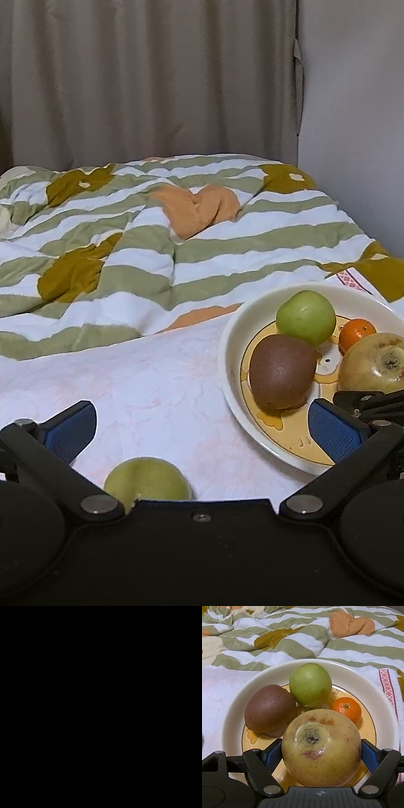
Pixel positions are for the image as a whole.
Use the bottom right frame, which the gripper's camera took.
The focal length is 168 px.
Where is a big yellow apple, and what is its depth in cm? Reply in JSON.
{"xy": [321, 743], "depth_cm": 10.6}
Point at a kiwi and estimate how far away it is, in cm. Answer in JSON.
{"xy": [270, 710], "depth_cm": 17.3}
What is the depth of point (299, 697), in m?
0.19
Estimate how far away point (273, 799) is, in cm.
5.1
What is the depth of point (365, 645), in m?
0.64
